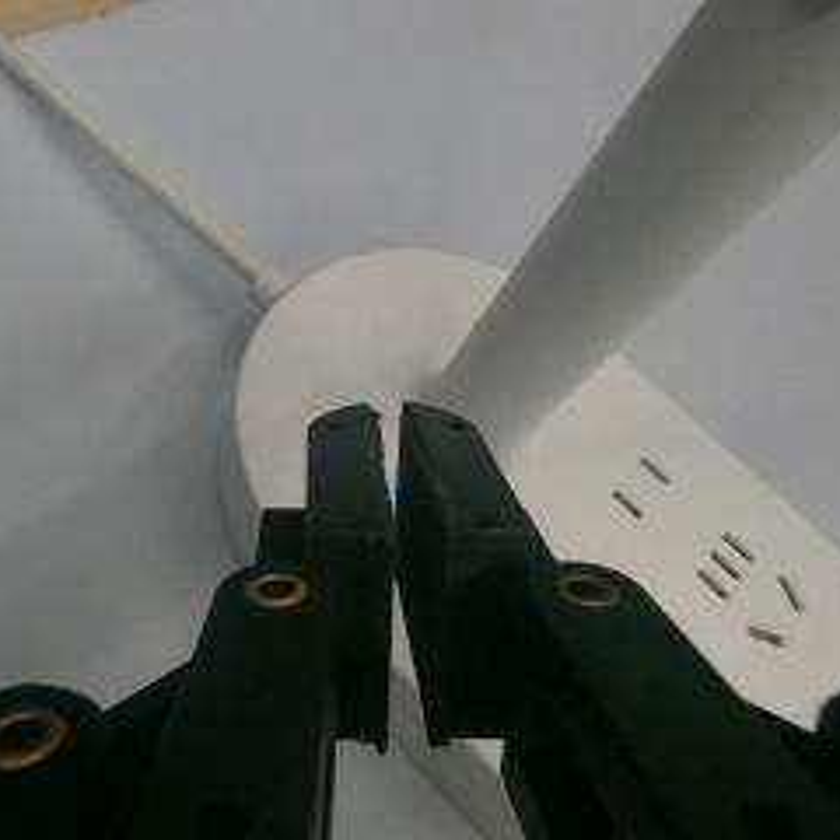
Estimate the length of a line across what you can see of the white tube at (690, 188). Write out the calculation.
Physical size ≈ 2.0 cm
Endpoints: (623, 119), (733, 232)
Apparent size = √((733 − 623)² + (232 − 119)²) = 158 px
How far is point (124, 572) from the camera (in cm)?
16.5
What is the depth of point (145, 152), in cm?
22.3
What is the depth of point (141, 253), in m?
0.20
